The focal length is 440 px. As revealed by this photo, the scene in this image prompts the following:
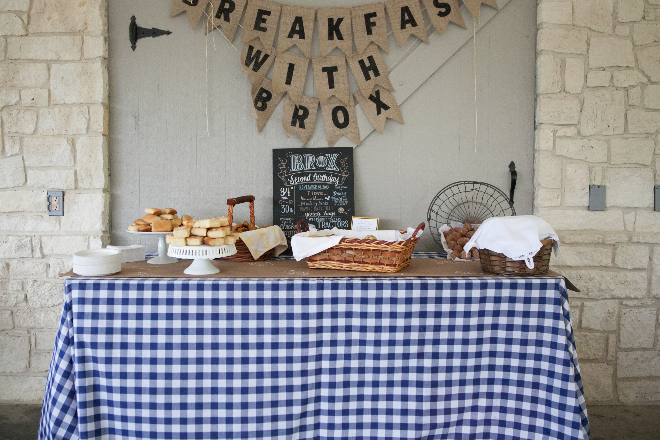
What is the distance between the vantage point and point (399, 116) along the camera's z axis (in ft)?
8.16

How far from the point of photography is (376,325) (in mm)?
1706

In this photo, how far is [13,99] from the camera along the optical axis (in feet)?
7.78

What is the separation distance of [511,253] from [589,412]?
139cm

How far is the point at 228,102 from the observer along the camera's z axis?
2495 mm

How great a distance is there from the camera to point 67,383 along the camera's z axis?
1.64 metres

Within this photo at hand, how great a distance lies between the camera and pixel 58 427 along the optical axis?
162 centimetres

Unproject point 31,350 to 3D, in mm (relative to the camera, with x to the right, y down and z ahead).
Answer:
(-1673, 731, 2448)

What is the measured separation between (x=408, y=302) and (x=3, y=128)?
92.8 inches

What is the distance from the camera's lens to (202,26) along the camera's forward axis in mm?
2457

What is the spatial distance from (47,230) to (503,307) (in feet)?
7.73

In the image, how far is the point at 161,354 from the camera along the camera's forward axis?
165cm

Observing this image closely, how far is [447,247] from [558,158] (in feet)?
2.77

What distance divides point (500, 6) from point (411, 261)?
1530mm

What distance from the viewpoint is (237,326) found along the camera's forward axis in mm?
1665

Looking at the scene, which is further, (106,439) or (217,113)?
(217,113)

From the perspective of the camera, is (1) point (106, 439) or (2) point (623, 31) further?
(2) point (623, 31)

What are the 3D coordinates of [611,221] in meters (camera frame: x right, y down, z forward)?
(1.55, 0.01, 2.49)

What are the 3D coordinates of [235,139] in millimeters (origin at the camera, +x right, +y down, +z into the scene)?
(-542, -462, 2515)

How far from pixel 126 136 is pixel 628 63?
280 cm
